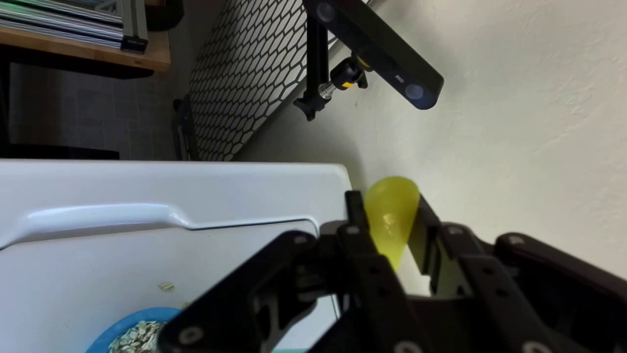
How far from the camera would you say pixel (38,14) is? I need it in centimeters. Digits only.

54.0

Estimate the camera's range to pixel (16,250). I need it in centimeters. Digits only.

31.1

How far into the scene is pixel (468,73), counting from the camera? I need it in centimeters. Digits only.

49.9

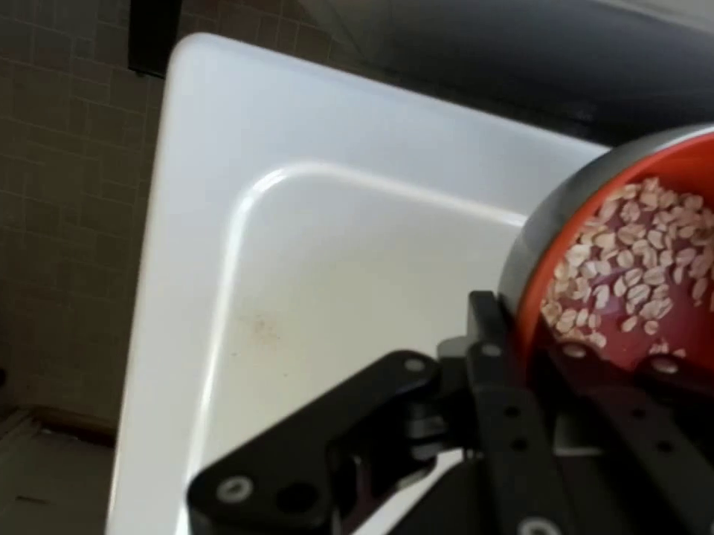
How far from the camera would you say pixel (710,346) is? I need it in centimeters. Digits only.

18.2

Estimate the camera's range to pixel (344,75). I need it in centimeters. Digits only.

21.5

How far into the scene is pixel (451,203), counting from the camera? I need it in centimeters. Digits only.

22.6

